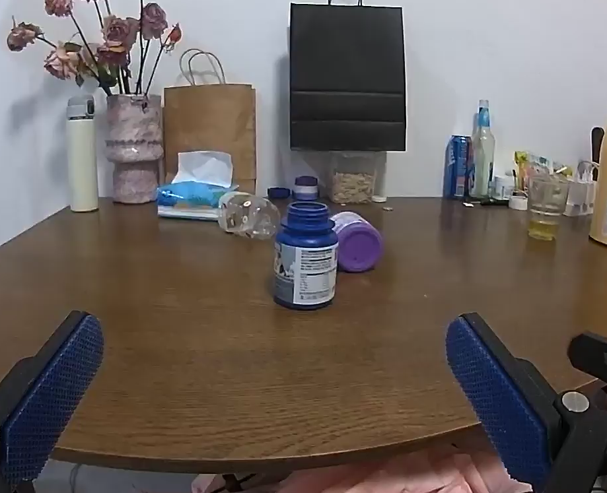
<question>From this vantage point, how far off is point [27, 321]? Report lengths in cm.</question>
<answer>31.5 centimeters.</answer>
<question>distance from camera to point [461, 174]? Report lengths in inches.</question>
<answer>37.8 inches.</answer>
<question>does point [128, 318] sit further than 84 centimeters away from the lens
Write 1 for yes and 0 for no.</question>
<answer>0</answer>
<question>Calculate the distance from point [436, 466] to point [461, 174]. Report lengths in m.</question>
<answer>0.808 meters.</answer>
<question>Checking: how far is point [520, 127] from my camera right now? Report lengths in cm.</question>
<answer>99.5 centimeters.</answer>
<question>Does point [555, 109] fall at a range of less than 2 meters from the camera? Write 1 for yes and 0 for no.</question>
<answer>1</answer>
